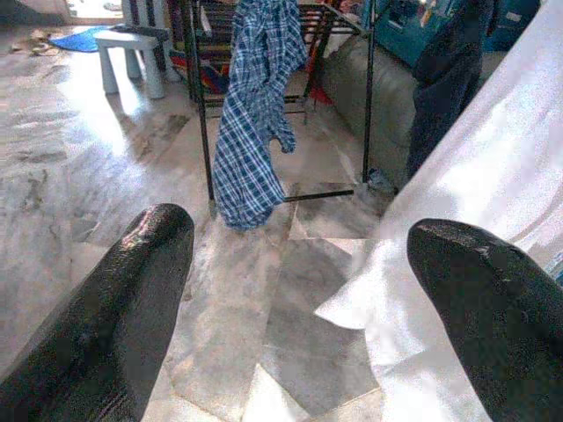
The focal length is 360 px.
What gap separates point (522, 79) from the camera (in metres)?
0.37

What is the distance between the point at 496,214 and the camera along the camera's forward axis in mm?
379

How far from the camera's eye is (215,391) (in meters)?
0.76

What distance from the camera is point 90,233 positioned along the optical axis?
41.29 inches

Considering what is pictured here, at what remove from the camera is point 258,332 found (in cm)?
86.7

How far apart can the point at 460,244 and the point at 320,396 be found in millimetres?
802

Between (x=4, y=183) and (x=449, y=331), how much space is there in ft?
4.83

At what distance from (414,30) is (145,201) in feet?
3.25

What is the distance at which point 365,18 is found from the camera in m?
1.33

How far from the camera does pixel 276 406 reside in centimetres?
75.4

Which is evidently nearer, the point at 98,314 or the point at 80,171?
the point at 98,314

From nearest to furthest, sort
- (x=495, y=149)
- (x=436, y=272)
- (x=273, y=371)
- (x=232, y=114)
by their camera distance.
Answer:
(x=436, y=272), (x=495, y=149), (x=232, y=114), (x=273, y=371)

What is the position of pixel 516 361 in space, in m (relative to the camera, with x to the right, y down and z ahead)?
(0.041, 0.027, 0.063)

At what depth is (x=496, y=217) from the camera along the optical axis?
1.241ft

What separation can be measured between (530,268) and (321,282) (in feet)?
3.09

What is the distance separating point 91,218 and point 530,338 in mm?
1217

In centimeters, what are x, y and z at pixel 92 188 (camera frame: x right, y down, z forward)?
(-65.1, -7.4, 119.7)

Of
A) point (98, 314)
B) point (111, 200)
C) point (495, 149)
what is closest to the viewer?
point (98, 314)

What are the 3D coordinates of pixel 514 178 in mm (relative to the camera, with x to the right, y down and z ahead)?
(234, -33, 369)

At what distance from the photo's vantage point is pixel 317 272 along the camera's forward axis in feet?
3.31

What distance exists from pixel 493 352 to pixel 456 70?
730mm

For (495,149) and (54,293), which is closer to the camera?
(495,149)
